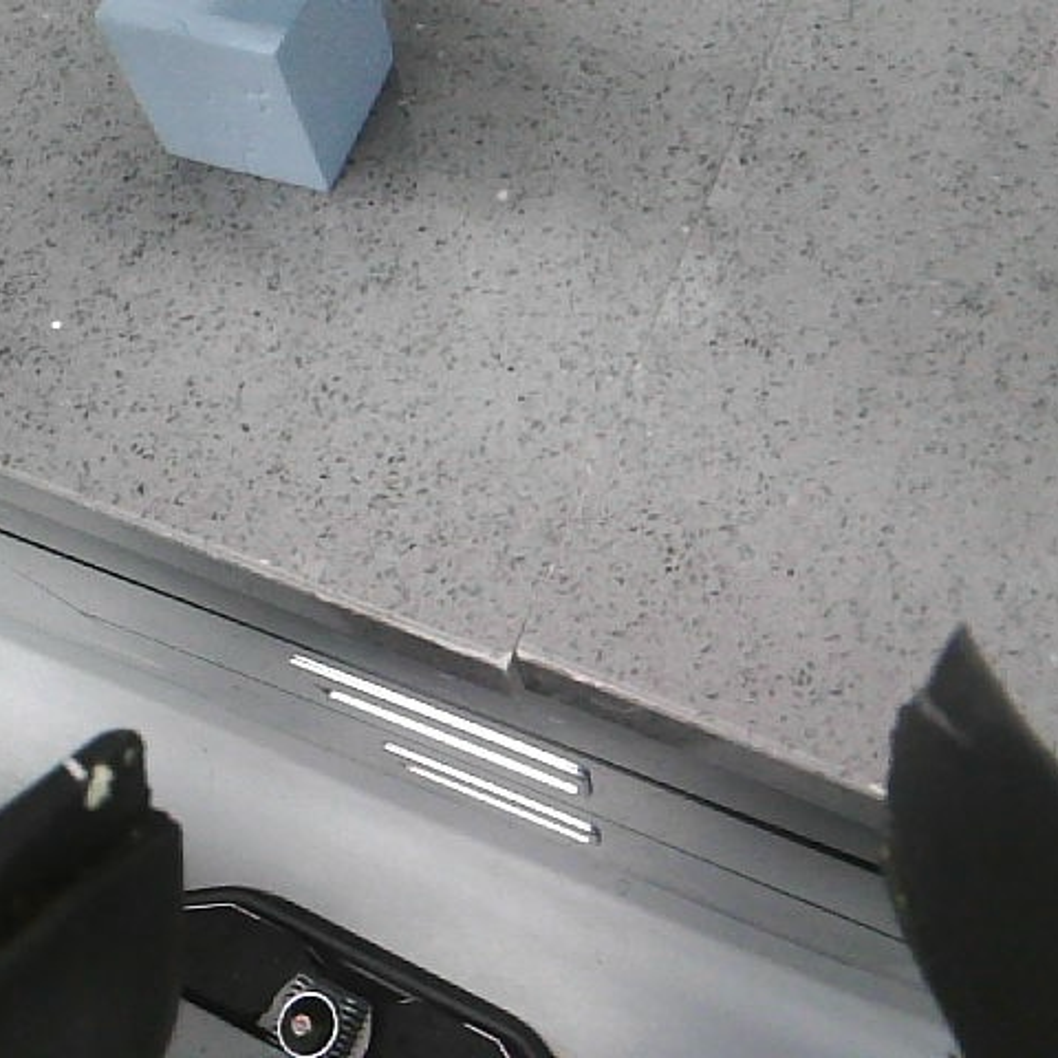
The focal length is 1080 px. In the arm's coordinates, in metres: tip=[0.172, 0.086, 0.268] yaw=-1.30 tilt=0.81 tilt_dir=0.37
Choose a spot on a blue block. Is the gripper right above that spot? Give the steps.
Blue block: pixel (250, 87)
Where the gripper would land: (603, 926)
Gap right in the picture ≈ -0.087 m
Gap up in the picture ≈ 0.226 m
Picture right, in the arm's axes = (cos(yaw), sin(yaw)) = (cos(-1.30), sin(-1.30)) = (0.267, -0.964)
Picture up, in the arm's axes = (-sin(yaw), cos(yaw)) = (0.964, 0.267)
Move = gap right * picture right + gap up * picture up = -0.087 * (0.267, -0.964) + 0.226 * (0.964, 0.267) = (0.195, 0.144) m
New position = tip + move = (0.172, 0.086) + (0.195, 0.144) = (0.367, 0.230) m
Distance to move = sqrt(0.195^2 + 0.144^2) = 0.242 m
Lined up (within 0.02 m)? 0.242 >= 0.02, so no
